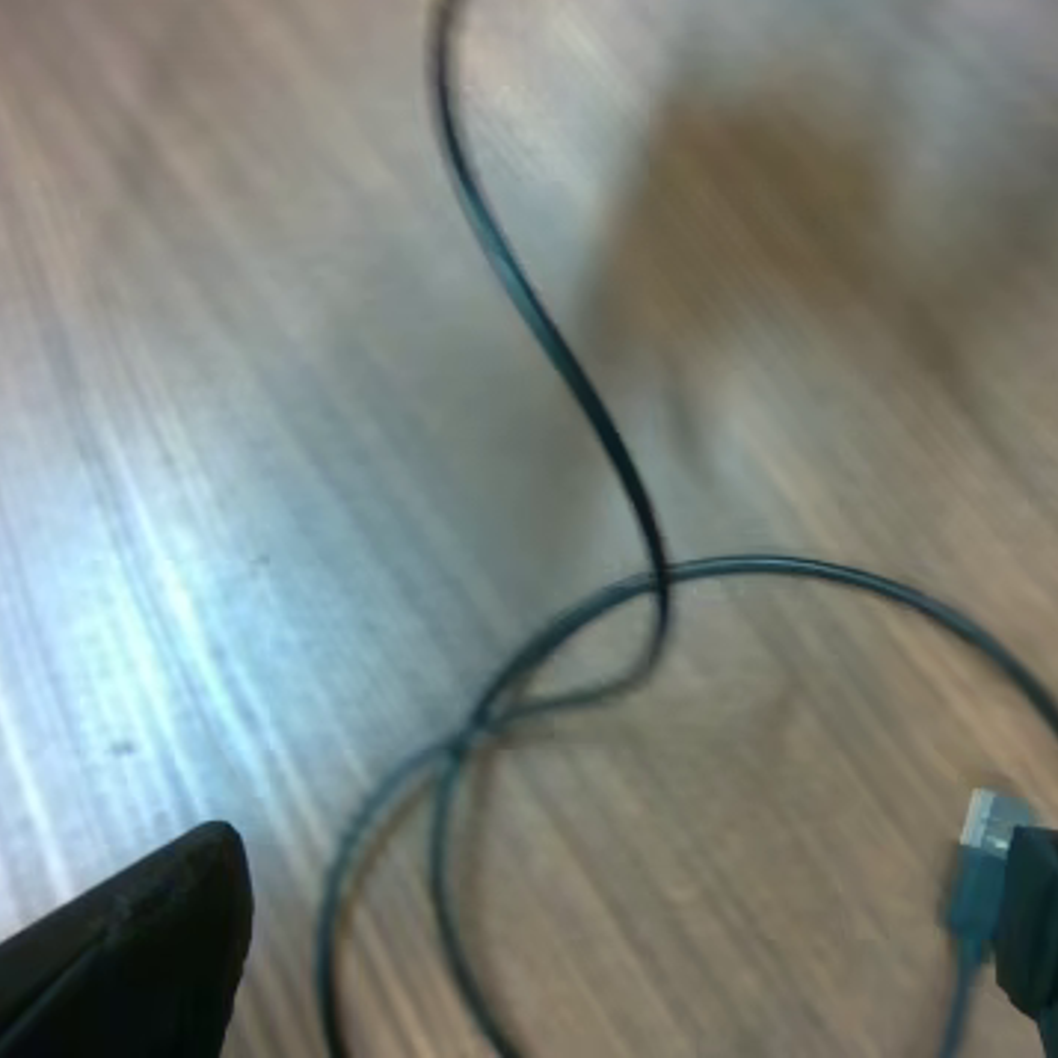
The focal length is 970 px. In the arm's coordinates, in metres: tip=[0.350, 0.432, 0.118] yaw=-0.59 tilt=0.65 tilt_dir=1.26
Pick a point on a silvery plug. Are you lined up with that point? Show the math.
Silvery plug: pixel (979, 837)
Spot straight below the gripper: (754, 781)
Gap right in the image ≈ 0.048 m
Gap up in the image ≈ -0.010 m
Image right, in the arm's axes = (cos(yaw), sin(yaw)) = (cos(-0.59), sin(-0.59)) = (0.831, -0.556)
Image up, in the arm's axes = (-sin(yaw), cos(yaw)) = (0.556, 0.831)
Move = gap right · image right + gap up · image up = 0.048 · (0.831, -0.556) + (-0.010) · (0.556, 0.831) = (0.034, -0.035) m
Target = tip + move = (0.350, 0.432) + (0.034, -0.035) = (0.384, 0.397) m
Distance to move = √(0.034² + (-0.035)²) = 0.049 m
Lined up (within 0.02 m)? 0.049 ≥ 0.02, so no
